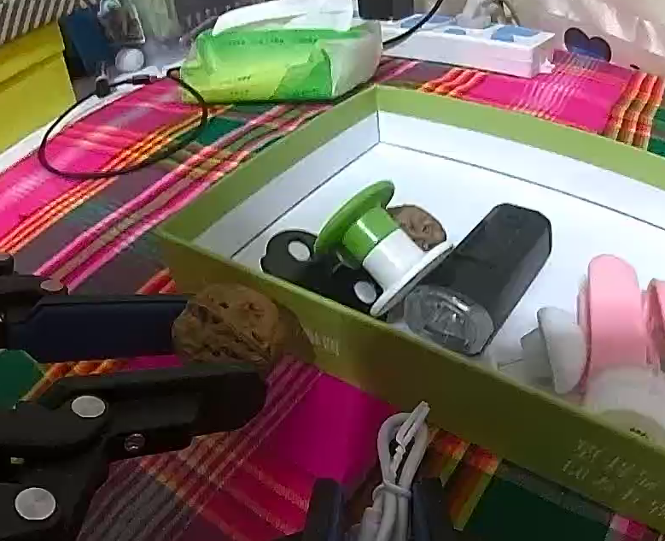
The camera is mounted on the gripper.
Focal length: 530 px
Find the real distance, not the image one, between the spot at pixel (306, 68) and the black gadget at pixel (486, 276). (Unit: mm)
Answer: approx. 222 mm
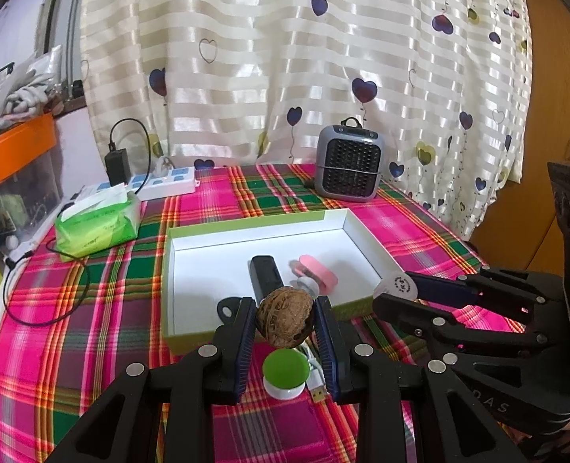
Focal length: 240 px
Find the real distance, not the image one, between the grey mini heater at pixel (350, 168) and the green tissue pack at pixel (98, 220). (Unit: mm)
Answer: approx. 403 mm
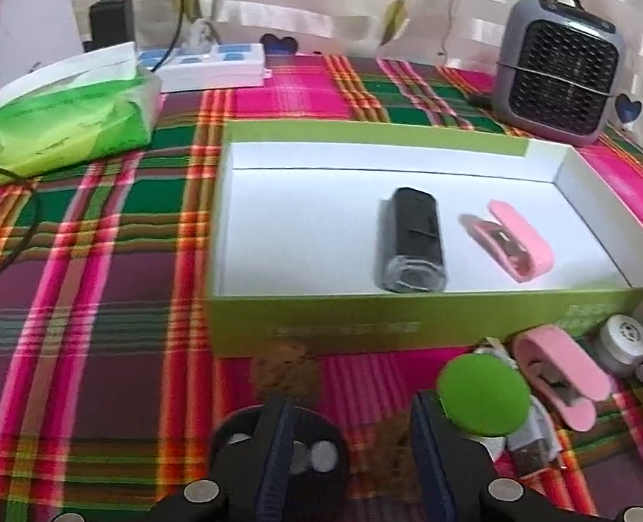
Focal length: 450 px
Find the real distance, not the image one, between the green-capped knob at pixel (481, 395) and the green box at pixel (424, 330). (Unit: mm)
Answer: approx. 44 mm
